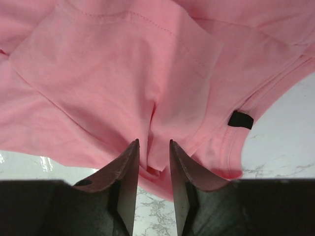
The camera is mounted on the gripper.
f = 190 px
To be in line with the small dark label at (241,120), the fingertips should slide 8.0 cm right.
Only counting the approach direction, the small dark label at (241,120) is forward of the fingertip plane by 3.2 cm.
